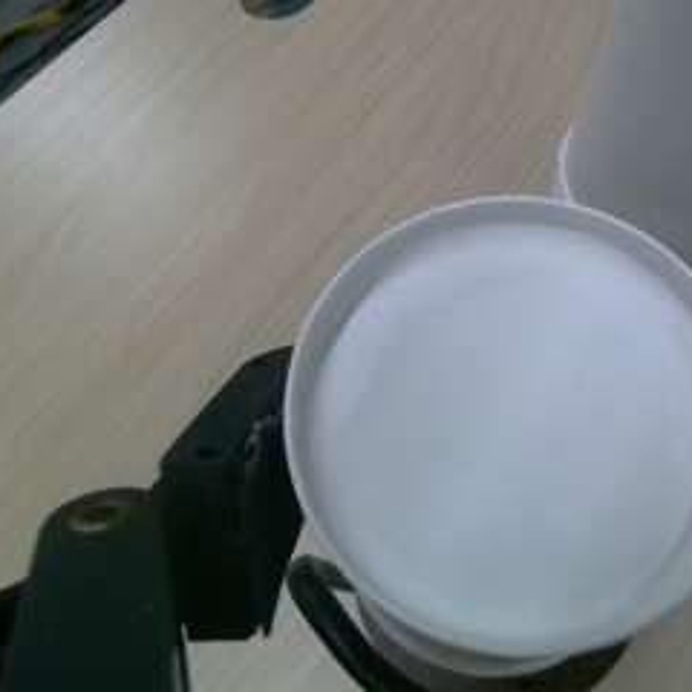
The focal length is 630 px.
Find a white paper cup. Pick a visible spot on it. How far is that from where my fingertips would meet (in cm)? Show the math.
Where the fingertips would meet: pixel (498, 382), depth ≈ 11.2 cm
White paper cup: pixel (523, 433), depth ≈ 7.5 cm
Ahead = object depth − fingertip depth = 7.5 − 11.2 = -3.7 cm
Right of the fingertips ≈ -0.1 cm
Down from the fingertips ≈ 0.4 cm
Distance = √(ahead² + right² + down²) = √((-3.7)² + (-0.1)² + 0.4²) = 3.7 cm
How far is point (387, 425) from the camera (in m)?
0.076
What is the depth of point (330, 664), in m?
0.226
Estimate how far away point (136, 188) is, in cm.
32.5
